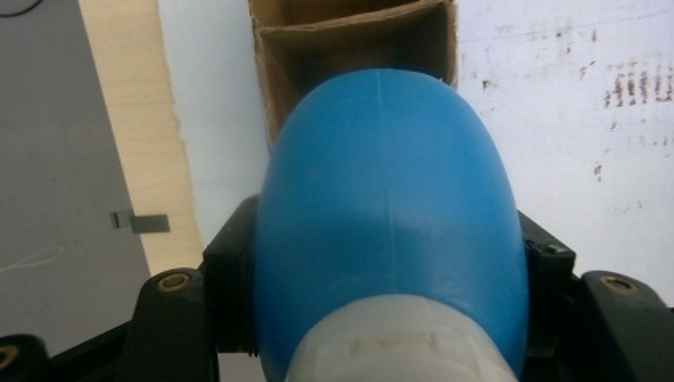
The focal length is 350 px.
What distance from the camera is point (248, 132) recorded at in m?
0.354

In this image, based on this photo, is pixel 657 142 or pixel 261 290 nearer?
pixel 261 290

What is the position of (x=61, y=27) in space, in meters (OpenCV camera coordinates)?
(-0.789, -0.467, 0.978)

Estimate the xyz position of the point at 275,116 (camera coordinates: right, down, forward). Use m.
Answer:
(-0.034, -0.041, 0.188)

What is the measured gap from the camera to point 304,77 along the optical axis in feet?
1.029

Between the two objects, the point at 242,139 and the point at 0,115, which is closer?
the point at 242,139

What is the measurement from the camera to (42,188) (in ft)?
3.584

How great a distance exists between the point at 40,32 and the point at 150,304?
1.320 meters

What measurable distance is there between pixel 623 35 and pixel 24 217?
1531 millimetres

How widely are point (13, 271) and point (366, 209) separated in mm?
1582

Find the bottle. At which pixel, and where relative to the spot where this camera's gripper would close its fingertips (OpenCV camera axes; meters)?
(385, 215), offset (0.000, -0.003, -0.047)

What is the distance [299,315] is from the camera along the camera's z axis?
65 mm

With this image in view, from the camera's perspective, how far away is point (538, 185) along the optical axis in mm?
348

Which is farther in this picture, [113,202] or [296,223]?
[113,202]

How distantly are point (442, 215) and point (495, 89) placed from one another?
0.308m

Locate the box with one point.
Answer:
(350,48)

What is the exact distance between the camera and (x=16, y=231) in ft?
3.711

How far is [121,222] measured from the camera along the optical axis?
1.386 ft

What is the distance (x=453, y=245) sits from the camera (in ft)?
0.216
